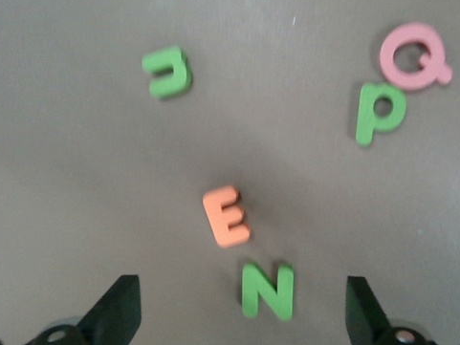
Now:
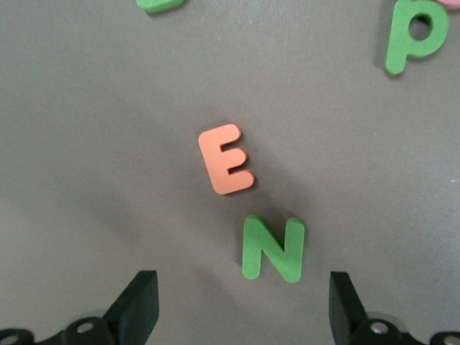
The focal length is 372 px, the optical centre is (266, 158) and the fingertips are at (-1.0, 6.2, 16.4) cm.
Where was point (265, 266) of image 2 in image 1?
[261, 307]
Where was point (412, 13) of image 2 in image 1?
[375, 95]
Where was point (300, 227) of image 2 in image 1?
[290, 273]
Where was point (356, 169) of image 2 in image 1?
[336, 222]
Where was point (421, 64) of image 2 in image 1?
[385, 136]
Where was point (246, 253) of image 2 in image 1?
[245, 296]
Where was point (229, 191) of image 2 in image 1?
[229, 244]
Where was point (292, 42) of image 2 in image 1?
[278, 119]
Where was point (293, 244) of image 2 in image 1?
[284, 287]
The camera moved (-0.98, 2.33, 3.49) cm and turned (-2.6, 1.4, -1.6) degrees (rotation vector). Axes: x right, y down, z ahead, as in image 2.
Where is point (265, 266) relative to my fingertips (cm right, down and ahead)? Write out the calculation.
Match in image 1: (261, 307)
Lens distortion: small
Without the rotation = (261, 307) rotated by (2.6, -1.4, 1.6) degrees = (248, 288)
Parallax in y = 288 - 266 = 22 px
Pixels from centre = 288 - 158 = 130 px
Depth = (focal length * move down - pixels from centre * move ahead) / parallax = (372 * 2.33 - 130 * 3.49) / 22 = (866.76 - 453.7) / 22 = 413.06 / 22 = 18.8 cm
Right of the camera = (x - centre x) * depth / focal length = (265 - 266) * 18.8 / 372 = -0.1 cm
Down from the camera = (y - centre y) * depth / focal length = (266 - 158) * 18.8 / 372 = 5.5 cm
Offset = (right, down, depth) - fingertips = (-0.1, 5.5, 18.8) - (-1.0, 6.2, 16.4) = (0.9, -0.7, 2.4) cm
Between the fingers? no
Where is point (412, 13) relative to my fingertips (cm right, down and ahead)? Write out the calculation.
Match in image 1: (375, 95)
Lens distortion: small
Without the rotation = (375, 95) rotated by (2.6, -1.4, 1.6) degrees = (368, 81)
Parallax in y = 81 - 13 = 68 px
Pixels from centre = 81 - 158 = -77 px
Depth = (focal length * move down - pixels from centre * move ahead) / parallax = (372 * 2.33 - (-77) * 3.49) / 68 = (866.76 - (-268.73)) / 68 = 1135.49 / 68 = 16.7 cm
Right of the camera = (x - centre x) * depth / focal length = (412 - 266) * 16.7 / 372 = 6.6 cm
Down from the camera = (y - centre y) * depth / focal length = (13 - 158) * 16.7 / 372 = -6.5 cm
Offset = (right, down, depth) - fingertips = (6.6, -6.5, 16.7) - (-1.0, 6.2, 16.4) = (7.6, -12.7, 0.3) cm
Between the fingers? no
